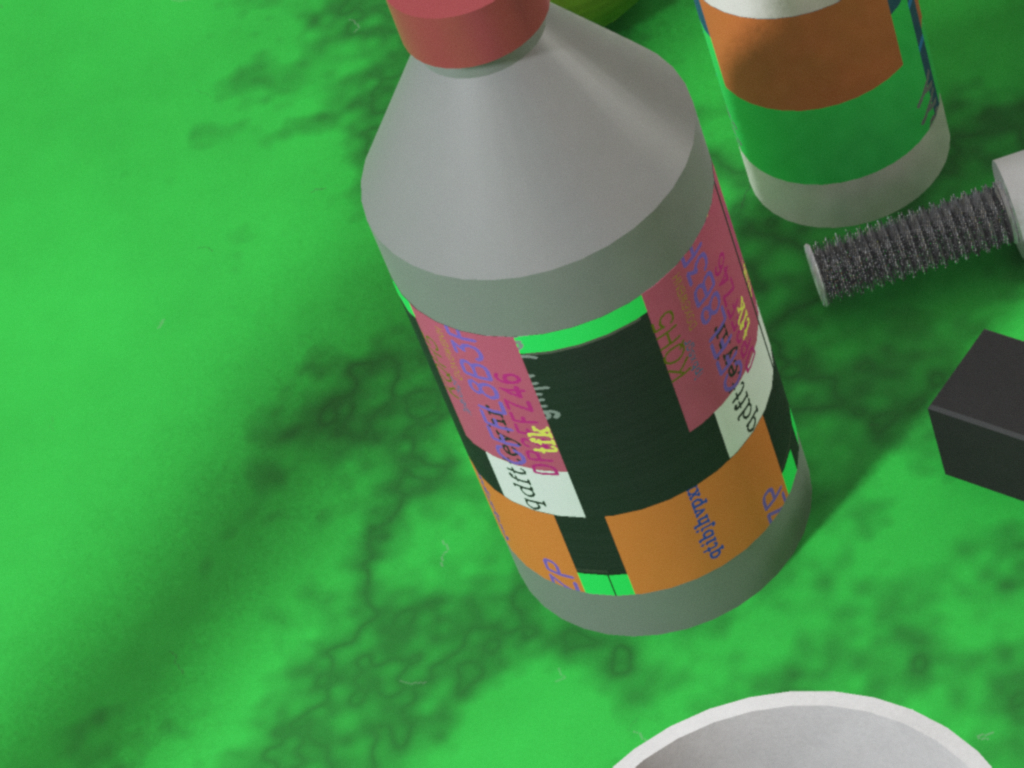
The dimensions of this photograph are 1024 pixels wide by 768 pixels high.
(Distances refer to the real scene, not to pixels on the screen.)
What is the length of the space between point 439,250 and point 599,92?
4.4 cm

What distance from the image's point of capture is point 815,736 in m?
0.56

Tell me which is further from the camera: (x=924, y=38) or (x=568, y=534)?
(x=924, y=38)

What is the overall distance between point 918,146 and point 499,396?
160mm

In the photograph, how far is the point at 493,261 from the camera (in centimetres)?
62.9

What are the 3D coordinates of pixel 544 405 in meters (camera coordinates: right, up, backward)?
(0.007, -0.004, -0.657)

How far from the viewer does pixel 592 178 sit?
62.6cm

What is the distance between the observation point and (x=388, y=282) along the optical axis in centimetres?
80.9

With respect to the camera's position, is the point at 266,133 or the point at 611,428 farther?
the point at 266,133

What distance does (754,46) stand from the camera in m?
0.74

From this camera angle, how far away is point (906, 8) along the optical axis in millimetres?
747

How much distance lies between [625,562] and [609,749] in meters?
0.04

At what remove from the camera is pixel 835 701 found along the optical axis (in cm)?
55.6

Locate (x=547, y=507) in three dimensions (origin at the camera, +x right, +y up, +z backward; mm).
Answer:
(7, -26, -685)

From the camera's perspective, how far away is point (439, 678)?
2.364 feet

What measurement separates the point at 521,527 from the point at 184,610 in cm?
9.8

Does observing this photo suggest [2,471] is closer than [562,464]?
No
